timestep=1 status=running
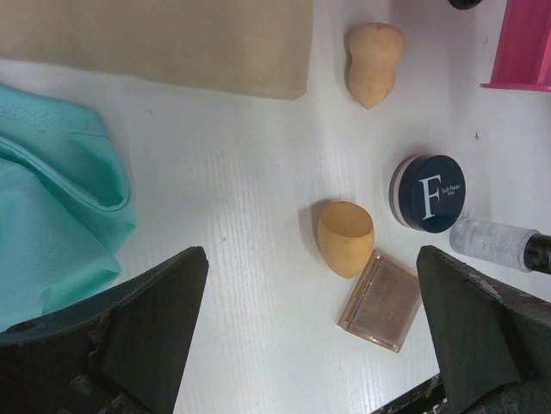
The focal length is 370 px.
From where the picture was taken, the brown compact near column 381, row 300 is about 0.295m away.
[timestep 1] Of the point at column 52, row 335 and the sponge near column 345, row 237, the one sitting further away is the sponge near column 345, row 237.
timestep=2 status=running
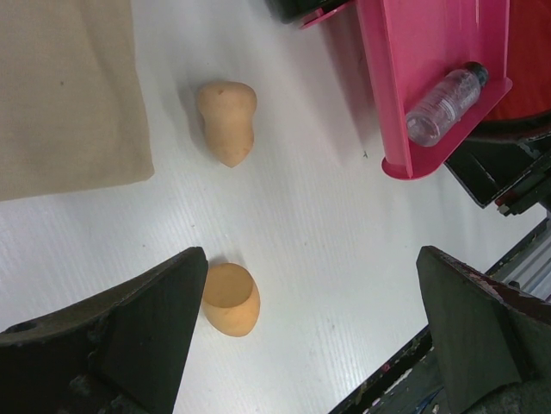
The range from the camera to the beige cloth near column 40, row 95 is 0.200m.
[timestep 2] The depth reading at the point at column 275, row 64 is 0.288m.
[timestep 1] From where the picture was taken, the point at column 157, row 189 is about 0.224m away.
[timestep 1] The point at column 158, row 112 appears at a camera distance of 0.219m.
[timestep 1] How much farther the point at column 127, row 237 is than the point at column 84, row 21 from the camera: 0.032m.
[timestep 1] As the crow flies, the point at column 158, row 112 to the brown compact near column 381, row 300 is 0.214m.
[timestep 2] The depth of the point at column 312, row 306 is 0.332m.
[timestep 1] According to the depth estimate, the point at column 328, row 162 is 0.270m from the camera.
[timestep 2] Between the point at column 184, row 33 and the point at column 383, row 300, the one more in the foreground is the point at column 184, row 33.
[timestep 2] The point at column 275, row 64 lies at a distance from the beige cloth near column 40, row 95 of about 0.157m.
